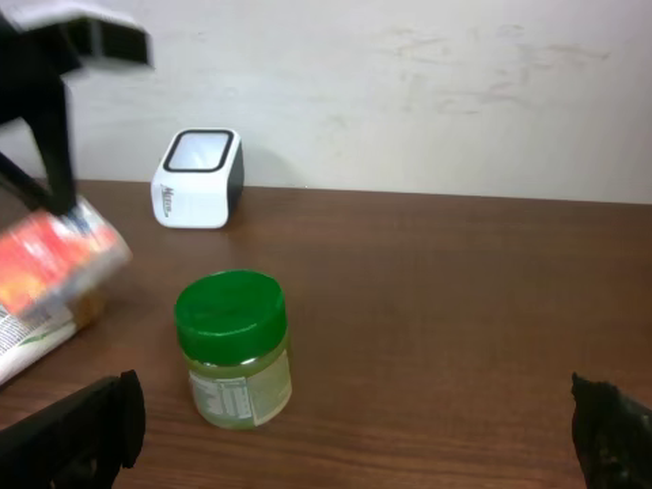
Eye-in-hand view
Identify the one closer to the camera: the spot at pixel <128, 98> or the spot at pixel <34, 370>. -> spot at pixel <34, 370>
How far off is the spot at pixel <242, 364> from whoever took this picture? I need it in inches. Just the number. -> 10.1
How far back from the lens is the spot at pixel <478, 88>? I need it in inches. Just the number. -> 21.3
